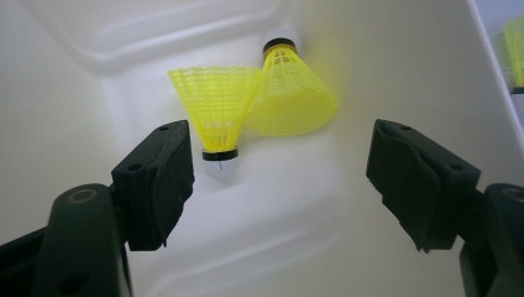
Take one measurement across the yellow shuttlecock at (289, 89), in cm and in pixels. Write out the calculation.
True size: about 5.7 cm
Edge pixels: (261, 83), (337, 101)
Size in the image = sqrt((337 - 261)^2 + (101 - 83)^2) = 78 px
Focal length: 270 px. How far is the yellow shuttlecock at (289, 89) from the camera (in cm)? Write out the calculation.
Depth = focal length * true size / size in the image = 270 * 5.7 / 78 = 19.7 cm
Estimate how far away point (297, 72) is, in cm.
19.1
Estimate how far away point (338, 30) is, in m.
0.24
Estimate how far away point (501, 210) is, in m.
0.06
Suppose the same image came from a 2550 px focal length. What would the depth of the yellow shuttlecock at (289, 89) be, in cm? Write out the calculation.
Depth = focal length * true size / size in the image = 2550 * 5.7 / 78 = 186.3 cm
